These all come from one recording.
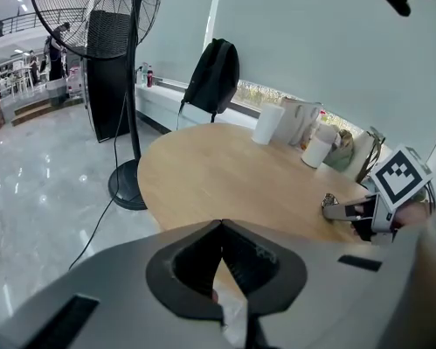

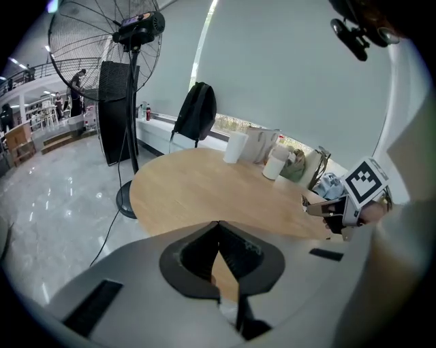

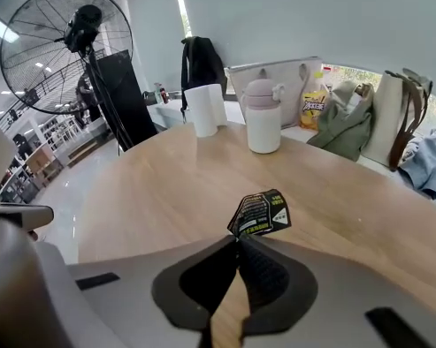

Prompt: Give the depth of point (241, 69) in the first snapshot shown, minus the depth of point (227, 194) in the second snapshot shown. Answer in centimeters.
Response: 43.5 cm

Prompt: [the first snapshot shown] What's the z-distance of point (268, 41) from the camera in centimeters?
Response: 52.7 cm

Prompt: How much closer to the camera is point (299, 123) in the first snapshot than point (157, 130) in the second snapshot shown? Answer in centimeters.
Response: 48.1 cm

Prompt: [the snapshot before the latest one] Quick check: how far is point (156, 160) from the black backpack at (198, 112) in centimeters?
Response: 53.5 cm

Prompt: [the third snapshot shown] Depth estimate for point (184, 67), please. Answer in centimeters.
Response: 72.3 cm

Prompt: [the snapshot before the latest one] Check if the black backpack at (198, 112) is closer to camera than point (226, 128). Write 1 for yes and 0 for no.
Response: 1

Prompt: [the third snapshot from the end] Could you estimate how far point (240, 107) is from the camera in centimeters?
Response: 90.9 cm

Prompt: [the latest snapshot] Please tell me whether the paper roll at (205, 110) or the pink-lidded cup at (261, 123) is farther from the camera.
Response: the paper roll

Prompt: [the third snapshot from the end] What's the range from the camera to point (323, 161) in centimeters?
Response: 48.8 cm

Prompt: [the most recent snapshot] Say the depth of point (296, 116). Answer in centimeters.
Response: 41.3 cm

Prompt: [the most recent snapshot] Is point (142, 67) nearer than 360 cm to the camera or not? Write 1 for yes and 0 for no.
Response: 1

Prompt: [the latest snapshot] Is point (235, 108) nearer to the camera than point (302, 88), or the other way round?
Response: point (302, 88)

